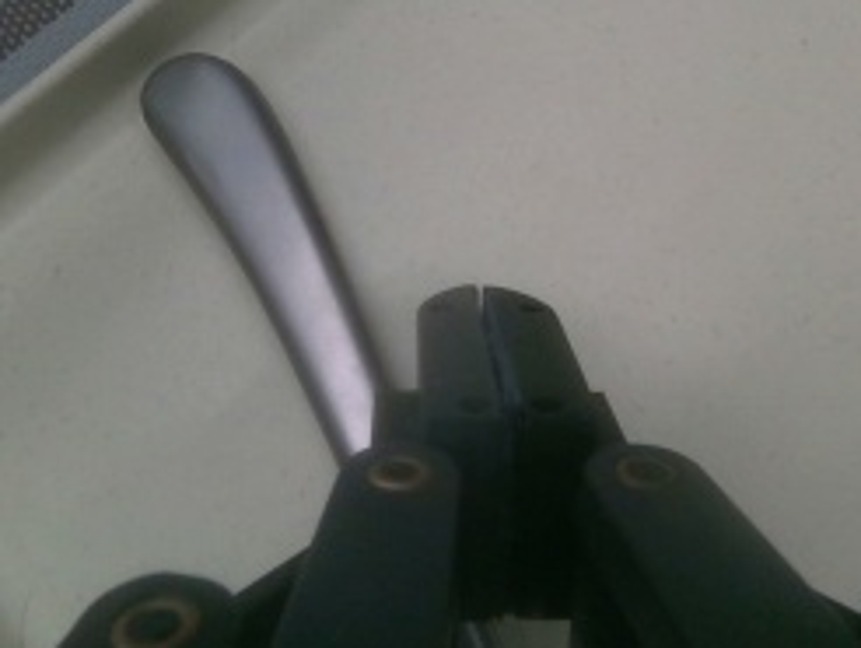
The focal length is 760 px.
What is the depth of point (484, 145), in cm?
12.7
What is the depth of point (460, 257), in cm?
12.2
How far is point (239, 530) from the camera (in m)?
0.11
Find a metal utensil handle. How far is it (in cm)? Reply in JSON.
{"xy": [260, 215], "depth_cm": 12.1}
